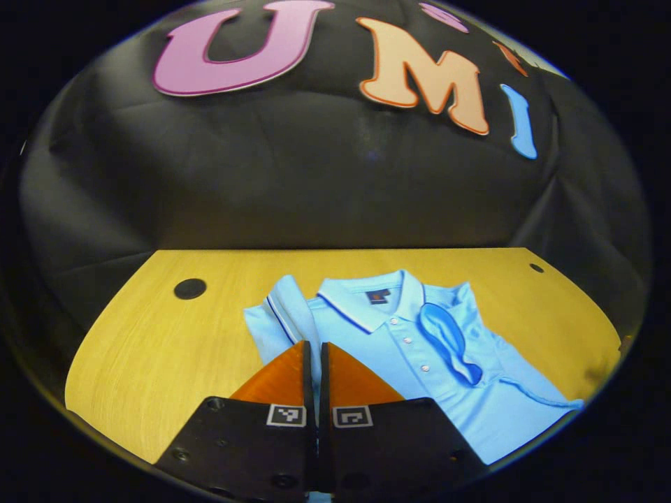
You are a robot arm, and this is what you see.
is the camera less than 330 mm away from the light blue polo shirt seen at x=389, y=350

Yes.

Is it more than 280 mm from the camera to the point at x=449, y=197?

Yes.

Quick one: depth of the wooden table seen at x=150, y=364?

Around 138 mm.

